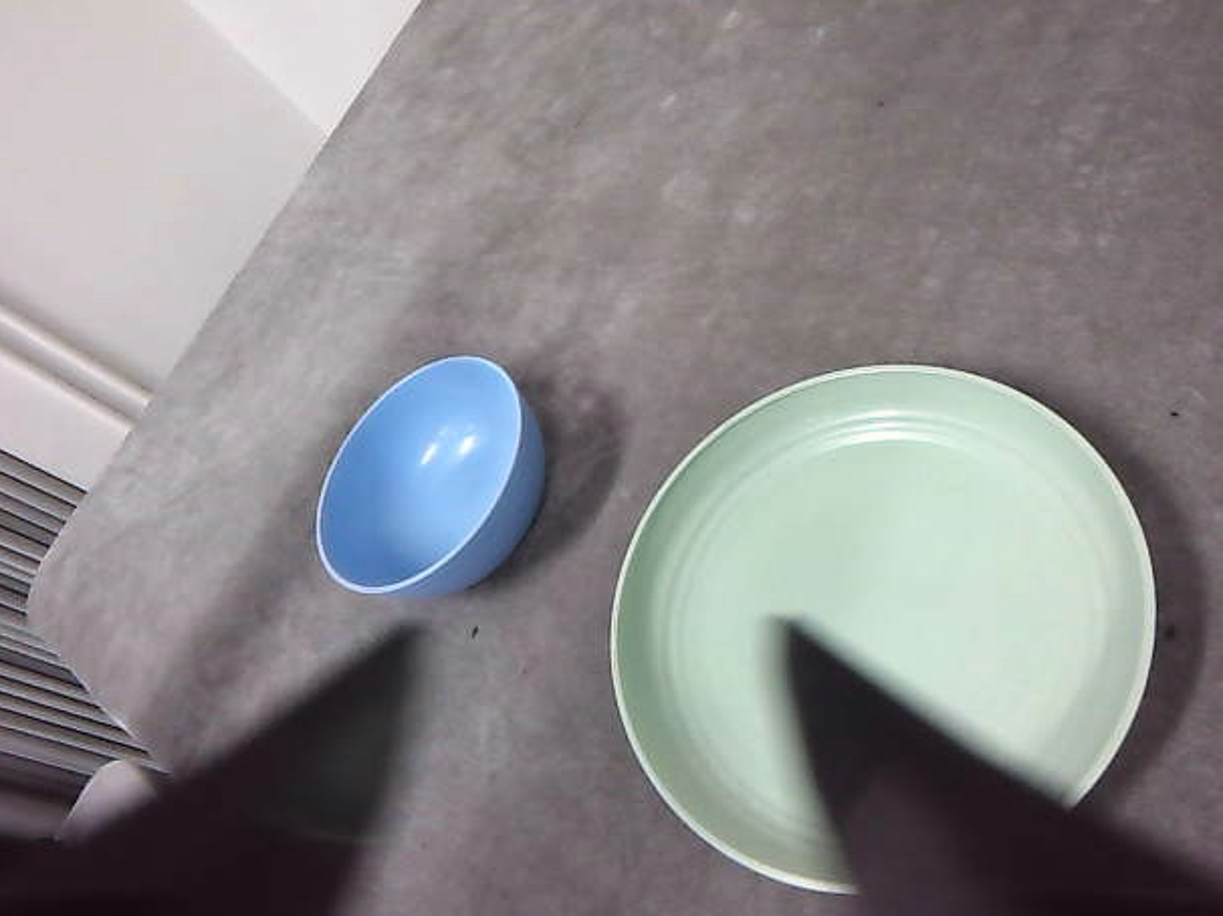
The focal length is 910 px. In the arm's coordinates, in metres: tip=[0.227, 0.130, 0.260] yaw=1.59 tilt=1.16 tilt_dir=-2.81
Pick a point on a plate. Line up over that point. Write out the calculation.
Plate: at (923, 553)
Spot straight below the gripper: below the picture
Error right in the picture ≈ -0.001 m
Error up in the picture ≈ 0.134 m
Picture right, in the arm's axes = (cos(yaw), sin(yaw)) = (cos(1.59), sin(1.59)) = (-0.019, 1.000)
Picture up, in the arm's axes = (-sin(yaw), cos(yaw)) = (-1.000, -0.019)
Move = error right × picture right + error up × picture up = -0.001 × (-0.019, 1.000) + 0.134 × (-1.000, -0.019) = (-0.134, -0.004) m
New position = tip + move = (0.227, 0.130) + (-0.134, -0.004) = (0.093, 0.126) m
Distance to move = √((-0.134)² + (-0.004)²) = 0.134 m
Lined up to begin with (within 0.02 m)? 0.134 ≥ 0.02, so no
